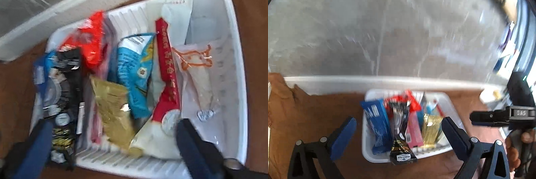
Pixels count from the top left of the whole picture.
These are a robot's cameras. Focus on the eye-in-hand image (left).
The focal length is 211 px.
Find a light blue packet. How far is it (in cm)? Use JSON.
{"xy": [136, 76], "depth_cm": 20.8}
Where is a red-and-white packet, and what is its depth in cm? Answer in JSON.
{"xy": [167, 76], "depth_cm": 19.0}
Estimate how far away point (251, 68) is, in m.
0.174
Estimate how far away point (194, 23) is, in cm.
23.1
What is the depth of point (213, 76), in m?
0.193
